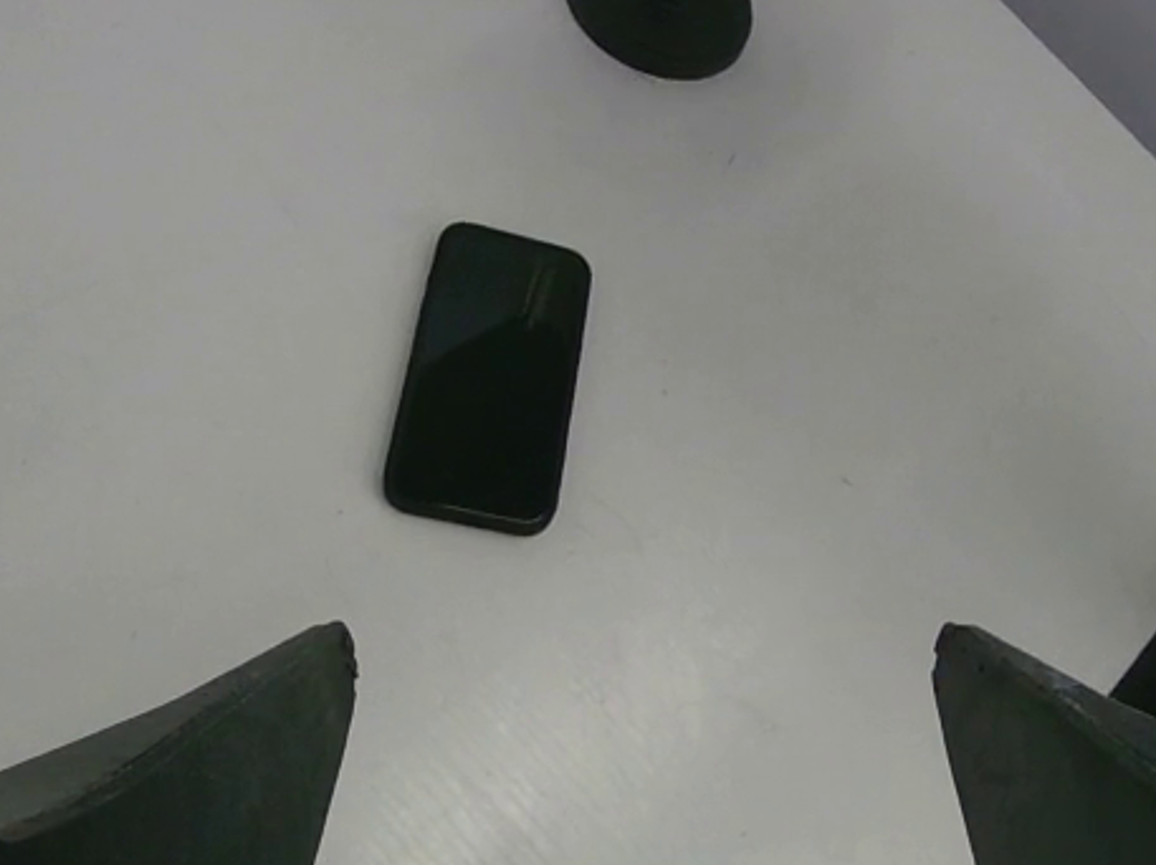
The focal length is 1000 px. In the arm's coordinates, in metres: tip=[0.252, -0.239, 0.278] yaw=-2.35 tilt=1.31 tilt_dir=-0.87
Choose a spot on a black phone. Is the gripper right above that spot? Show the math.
Black phone: at (486, 395)
Spot straight below the gripper: (441, 835)
Error right in the picture ≈ 0.003 m
Error up in the picture ≈ 0.186 m
Picture right, in the arm's axes = (cos(yaw), sin(yaw)) = (cos(-2.35), sin(-2.35)) = (-0.703, -0.711)
Picture up, in the arm's axes = (-sin(yaw), cos(yaw)) = (0.711, -0.703)
Move = error right × picture right + error up × picture up = 0.003 × (-0.703, -0.711) + 0.186 × (0.711, -0.703) = (0.130, -0.133) m
Goal = tip + move = (0.252, -0.239) + (0.130, -0.133) = (0.382, -0.372) m
Length of the move = √(0.130² + (-0.133)²) = 0.186 m
Lined up (within 0.02 m)? 0.186 ≥ 0.02, so no
